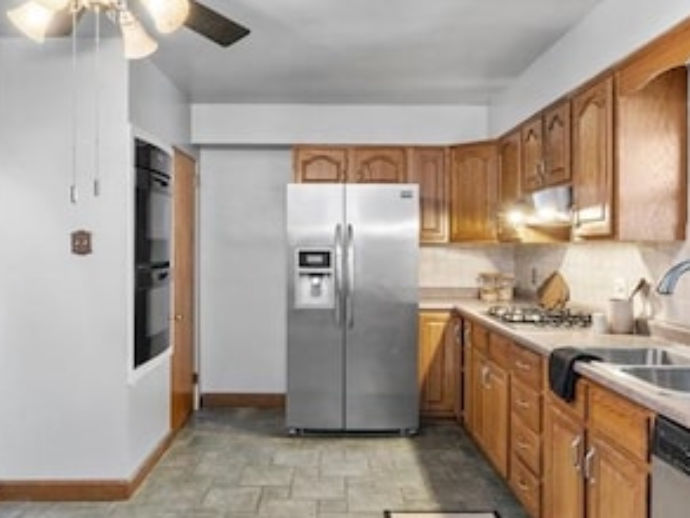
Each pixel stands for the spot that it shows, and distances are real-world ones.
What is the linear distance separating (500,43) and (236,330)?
3089mm

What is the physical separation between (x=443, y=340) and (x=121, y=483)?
2441mm

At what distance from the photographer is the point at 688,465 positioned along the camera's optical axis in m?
1.70

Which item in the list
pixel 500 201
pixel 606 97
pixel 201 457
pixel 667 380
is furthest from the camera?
pixel 500 201

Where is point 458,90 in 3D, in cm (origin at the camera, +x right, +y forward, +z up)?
(81, 469, 121)

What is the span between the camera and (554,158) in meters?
3.65

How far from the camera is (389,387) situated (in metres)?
4.62

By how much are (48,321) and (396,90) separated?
2.78m

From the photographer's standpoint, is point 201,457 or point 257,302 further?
point 257,302

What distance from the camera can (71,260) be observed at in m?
3.39

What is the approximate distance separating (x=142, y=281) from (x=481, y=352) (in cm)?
209

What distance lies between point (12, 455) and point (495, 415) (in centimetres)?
262

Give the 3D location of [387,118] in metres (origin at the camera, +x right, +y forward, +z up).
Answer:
(0.33, 5.15, 1.11)

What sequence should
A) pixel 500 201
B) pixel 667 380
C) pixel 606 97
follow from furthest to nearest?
pixel 500 201 > pixel 606 97 > pixel 667 380

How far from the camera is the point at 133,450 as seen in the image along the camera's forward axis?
3525 mm

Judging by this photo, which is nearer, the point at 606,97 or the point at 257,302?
the point at 606,97

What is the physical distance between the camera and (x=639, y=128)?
288 centimetres

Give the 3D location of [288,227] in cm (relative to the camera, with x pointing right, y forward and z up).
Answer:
(-40, 456, 22)

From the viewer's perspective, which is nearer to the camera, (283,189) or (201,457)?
(201,457)

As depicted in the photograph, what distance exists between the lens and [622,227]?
2.90m

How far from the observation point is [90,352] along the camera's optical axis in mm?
3394

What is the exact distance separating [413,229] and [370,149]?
2.75 feet

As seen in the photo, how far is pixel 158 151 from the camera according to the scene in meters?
4.03
